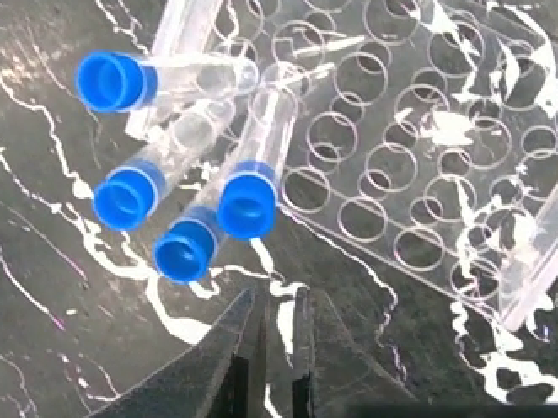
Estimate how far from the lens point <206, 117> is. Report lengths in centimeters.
I'd estimate 21.8 cm.
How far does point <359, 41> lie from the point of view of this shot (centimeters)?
Around 22.5 cm.
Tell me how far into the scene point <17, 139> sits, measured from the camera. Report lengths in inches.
Somewhere near 10.9 in.
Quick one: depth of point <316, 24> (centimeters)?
That's 22.6 cm.
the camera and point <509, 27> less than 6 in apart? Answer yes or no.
no
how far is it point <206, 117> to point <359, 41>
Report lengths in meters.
0.053 m
